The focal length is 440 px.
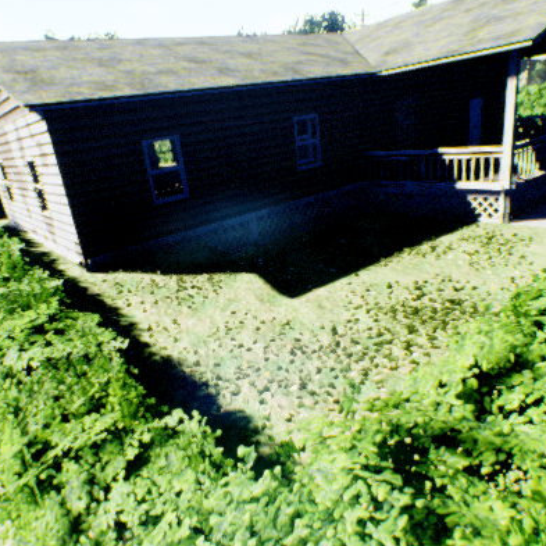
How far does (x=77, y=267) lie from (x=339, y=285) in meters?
6.52

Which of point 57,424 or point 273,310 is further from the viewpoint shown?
point 273,310

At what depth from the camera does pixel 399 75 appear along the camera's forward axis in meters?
16.5

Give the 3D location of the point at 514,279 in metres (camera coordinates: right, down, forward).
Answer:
(4.67, 0.15, 8.96)

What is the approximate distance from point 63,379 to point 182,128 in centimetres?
891

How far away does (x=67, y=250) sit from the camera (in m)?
11.5

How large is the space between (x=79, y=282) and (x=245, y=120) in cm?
636

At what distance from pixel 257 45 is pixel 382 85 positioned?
4.68m

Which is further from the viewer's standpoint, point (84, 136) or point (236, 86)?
point (236, 86)

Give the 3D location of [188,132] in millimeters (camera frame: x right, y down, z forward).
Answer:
(-2239, -3639, 11602)

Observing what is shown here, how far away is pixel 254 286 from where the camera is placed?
987cm

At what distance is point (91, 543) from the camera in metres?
2.52

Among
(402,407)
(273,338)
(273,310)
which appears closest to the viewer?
(402,407)

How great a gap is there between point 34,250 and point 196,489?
12.0 meters

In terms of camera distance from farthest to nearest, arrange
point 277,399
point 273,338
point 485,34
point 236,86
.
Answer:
point 485,34, point 236,86, point 273,338, point 277,399

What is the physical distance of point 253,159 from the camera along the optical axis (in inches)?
514

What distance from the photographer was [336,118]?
14894 mm

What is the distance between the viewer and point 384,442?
2539 millimetres

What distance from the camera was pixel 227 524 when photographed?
1901mm

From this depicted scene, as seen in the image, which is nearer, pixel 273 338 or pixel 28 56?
pixel 273 338

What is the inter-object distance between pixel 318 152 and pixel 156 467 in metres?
13.0

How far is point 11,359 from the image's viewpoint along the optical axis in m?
4.45

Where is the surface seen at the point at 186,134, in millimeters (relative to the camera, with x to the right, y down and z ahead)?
(-2272, -3598, 11583)
